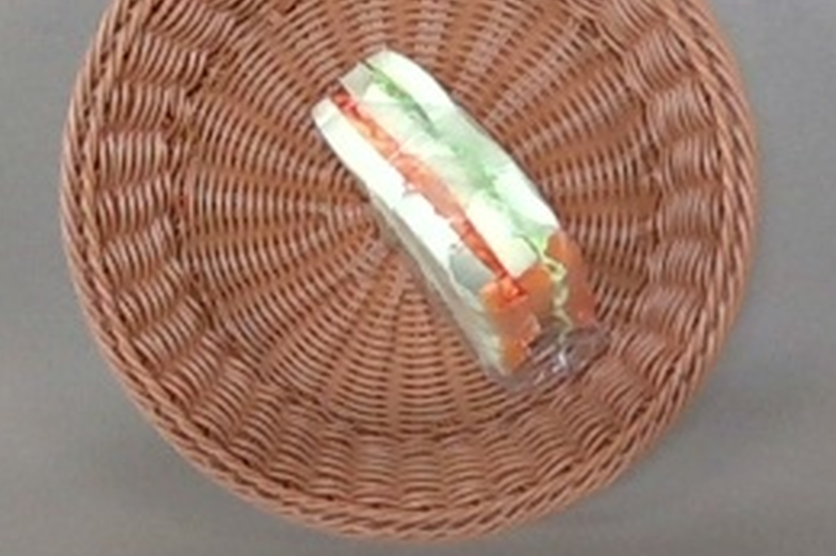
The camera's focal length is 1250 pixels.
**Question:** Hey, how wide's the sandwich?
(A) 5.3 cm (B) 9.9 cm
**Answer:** A

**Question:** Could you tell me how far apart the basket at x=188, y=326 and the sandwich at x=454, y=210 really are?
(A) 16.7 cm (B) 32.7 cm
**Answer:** A

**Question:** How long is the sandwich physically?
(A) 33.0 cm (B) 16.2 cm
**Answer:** B

